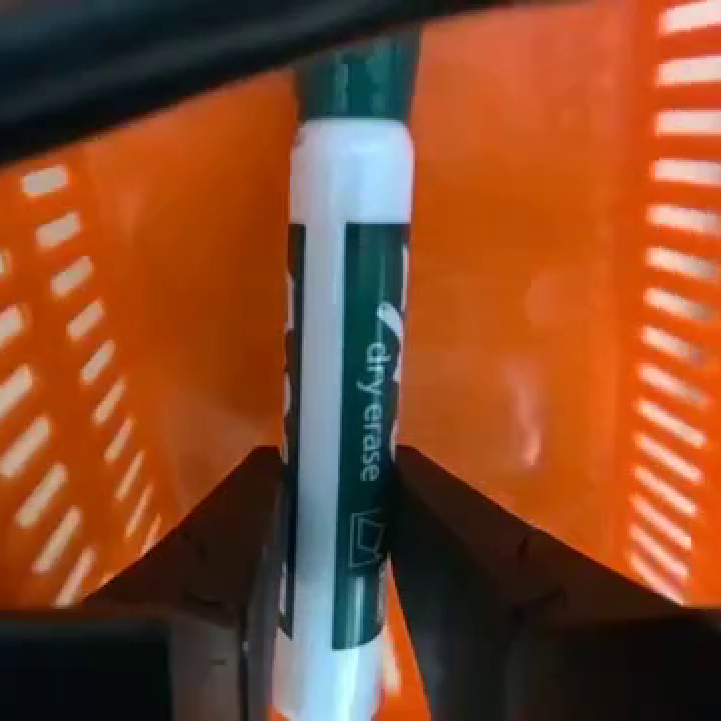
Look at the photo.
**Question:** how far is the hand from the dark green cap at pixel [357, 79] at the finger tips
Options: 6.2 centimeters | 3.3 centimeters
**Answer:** 6.2 centimeters

